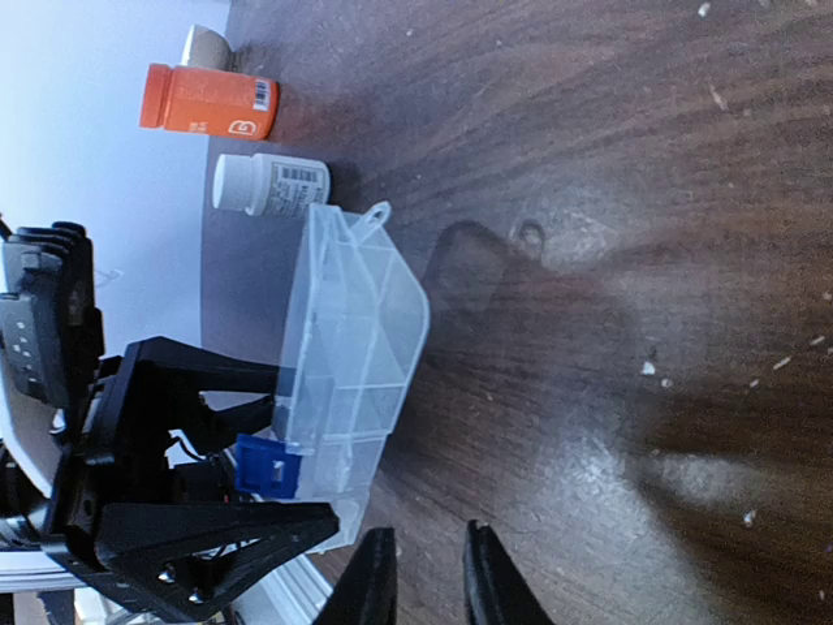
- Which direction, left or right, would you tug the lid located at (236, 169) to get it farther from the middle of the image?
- left
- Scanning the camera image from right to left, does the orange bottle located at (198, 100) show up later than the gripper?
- yes
